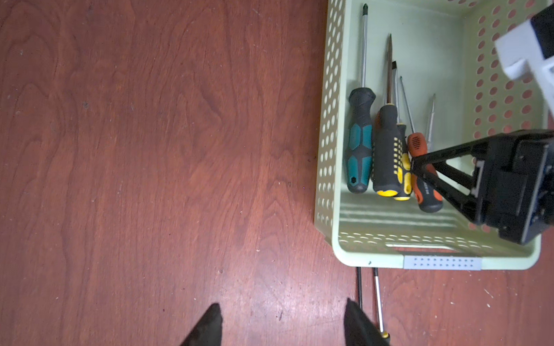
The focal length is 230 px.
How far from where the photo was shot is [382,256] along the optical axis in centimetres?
18.9

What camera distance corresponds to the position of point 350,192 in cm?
25.5

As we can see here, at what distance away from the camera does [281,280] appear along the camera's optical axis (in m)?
0.260

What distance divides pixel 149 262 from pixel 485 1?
476mm

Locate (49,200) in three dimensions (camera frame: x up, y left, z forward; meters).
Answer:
(-0.026, 0.225, 0.237)

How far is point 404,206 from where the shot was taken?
0.279 m

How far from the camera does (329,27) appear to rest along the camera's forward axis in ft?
0.854

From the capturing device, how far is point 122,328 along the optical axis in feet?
0.787

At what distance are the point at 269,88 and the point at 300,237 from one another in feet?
0.544

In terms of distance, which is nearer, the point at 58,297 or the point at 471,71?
the point at 58,297

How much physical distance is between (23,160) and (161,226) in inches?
5.62

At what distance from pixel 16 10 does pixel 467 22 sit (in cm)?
51.1

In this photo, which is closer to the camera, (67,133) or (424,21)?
(67,133)

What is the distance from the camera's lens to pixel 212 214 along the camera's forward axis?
25.4 cm

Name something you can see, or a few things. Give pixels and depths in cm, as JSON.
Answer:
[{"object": "wooden table", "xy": [140, 147], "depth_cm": 24.8}]

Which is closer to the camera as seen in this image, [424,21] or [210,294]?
[210,294]

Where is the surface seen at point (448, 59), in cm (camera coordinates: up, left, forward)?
(13.9, -22.6, 29.2)

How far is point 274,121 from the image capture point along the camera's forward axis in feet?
0.870
